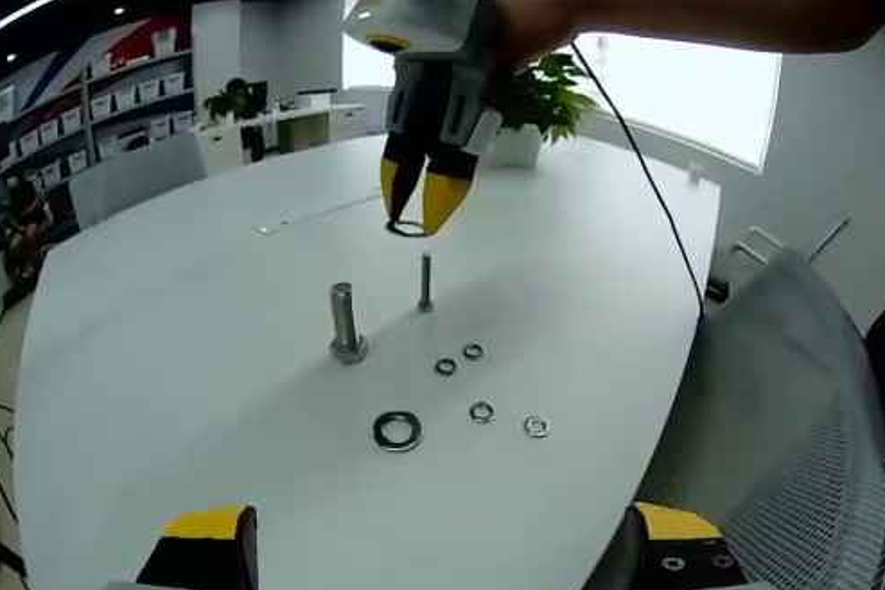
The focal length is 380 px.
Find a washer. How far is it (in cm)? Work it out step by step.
Location: (386, 418)
Edge pixels: (374, 431), (422, 431)
Size in pixels = 422 - 374 = 48 px
Actual size ≈ 3.5 cm
Distance from the camera = focal length * actual size / size in pixels = 380 * 3.5 / 48 = 27.7 cm
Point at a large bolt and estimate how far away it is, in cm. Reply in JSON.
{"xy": [347, 348], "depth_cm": 31.5}
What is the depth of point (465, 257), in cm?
48.1
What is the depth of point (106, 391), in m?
0.267
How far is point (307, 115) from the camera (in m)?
2.792
